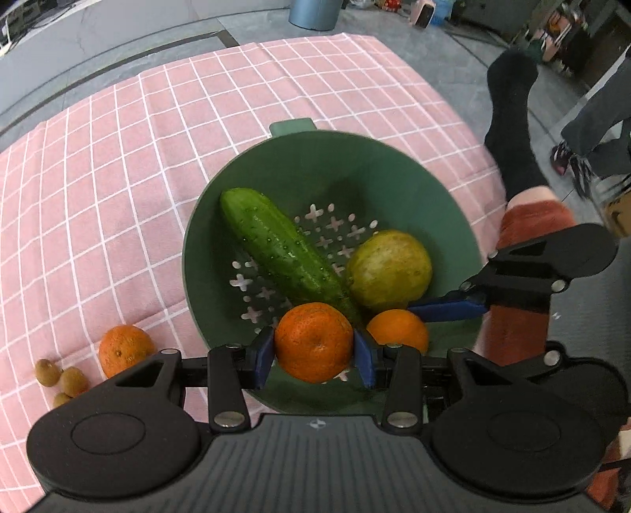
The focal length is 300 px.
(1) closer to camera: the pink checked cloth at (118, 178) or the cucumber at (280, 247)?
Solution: The cucumber
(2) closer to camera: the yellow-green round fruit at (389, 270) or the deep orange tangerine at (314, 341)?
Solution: The deep orange tangerine
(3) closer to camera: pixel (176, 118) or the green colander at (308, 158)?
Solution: The green colander at (308, 158)
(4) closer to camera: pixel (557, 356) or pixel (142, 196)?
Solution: Pixel (557, 356)
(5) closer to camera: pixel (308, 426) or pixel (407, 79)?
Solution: Pixel (308, 426)
